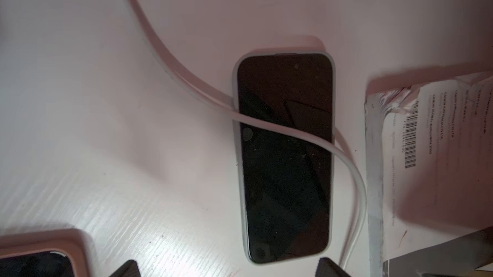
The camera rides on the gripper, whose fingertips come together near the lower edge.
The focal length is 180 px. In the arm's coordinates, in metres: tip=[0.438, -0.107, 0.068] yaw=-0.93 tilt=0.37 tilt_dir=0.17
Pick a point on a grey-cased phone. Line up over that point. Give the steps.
Grey-cased phone: at (284, 159)
Where the gripper would land: (217, 220)
Offset right in the picture ≈ 0.050 m
Offset up in the picture ≈ 0.046 m
Picture right, in the arm's axes = (cos(yaw), sin(yaw)) = (cos(-0.93), sin(-0.93)) = (0.598, -0.802)
Picture up, in the arm's axes = (-sin(yaw), cos(yaw)) = (0.802, 0.598)
Move = offset right · picture right + offset up · picture up = 0.050 · (0.598, -0.802) + 0.046 · (0.802, 0.598) = (0.067, -0.013) m
New position = tip + move = (0.438, -0.107) + (0.067, -0.013) = (0.505, -0.120) m
Distance to move = √(0.067² + (-0.013)²) = 0.068 m
Lined up before moving (within 0.02 m)? 0.068 ≥ 0.02, so no
